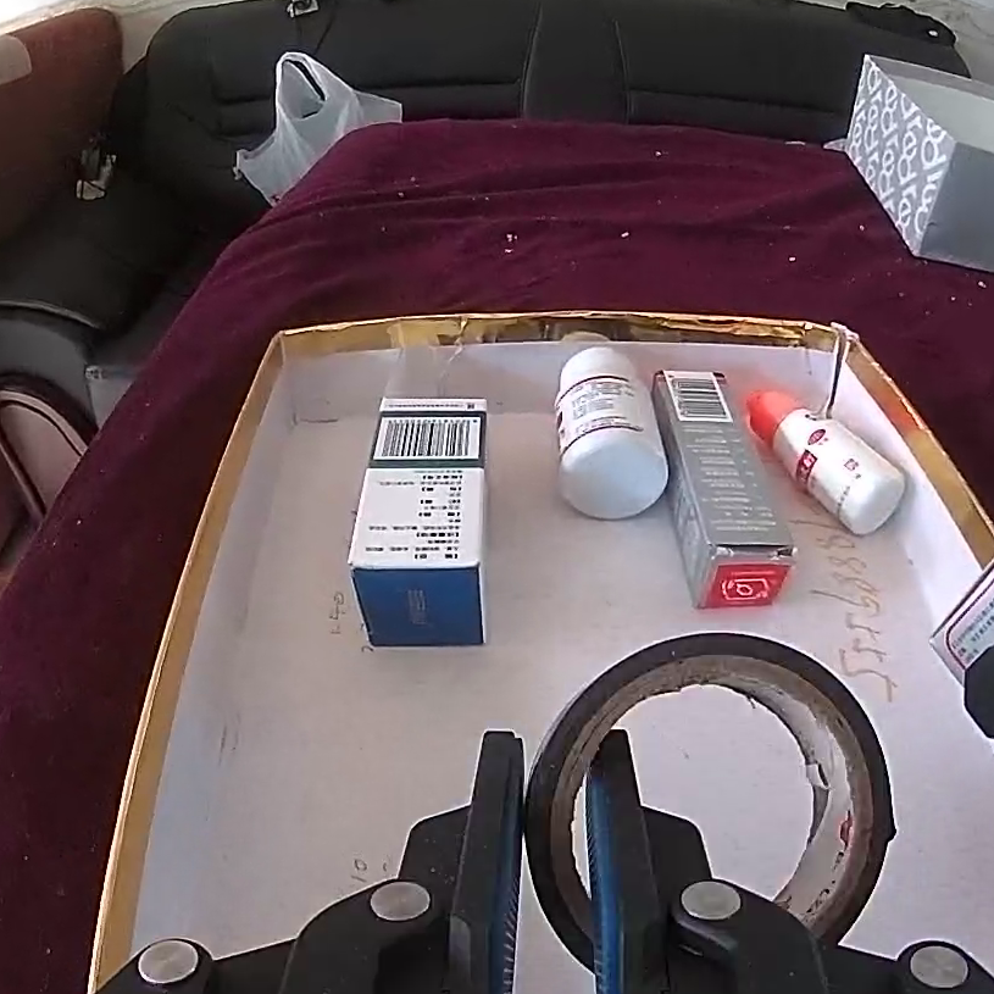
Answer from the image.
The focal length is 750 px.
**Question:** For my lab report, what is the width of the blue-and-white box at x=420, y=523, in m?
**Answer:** For the blue-and-white box at x=420, y=523, the width is 0.036 m.

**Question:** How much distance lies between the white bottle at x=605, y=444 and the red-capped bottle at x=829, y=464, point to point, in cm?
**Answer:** Straight-line distance, the white bottle at x=605, y=444 to the red-capped bottle at x=829, y=464: 8.0 cm.

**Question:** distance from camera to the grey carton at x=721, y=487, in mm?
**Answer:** The grey carton at x=721, y=487 sits 225 mm from the camera.

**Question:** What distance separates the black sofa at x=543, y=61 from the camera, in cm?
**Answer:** The distance between the lens and the black sofa at x=543, y=61 is 116.0 cm.

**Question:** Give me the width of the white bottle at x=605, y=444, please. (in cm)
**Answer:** The real width of the white bottle at x=605, y=444 is roughly 3.3 cm.

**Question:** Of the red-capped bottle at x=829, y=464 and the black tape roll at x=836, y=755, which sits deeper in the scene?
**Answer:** Of the red-capped bottle at x=829, y=464 and the black tape roll at x=836, y=755, the one with the larger depth is the red-capped bottle.

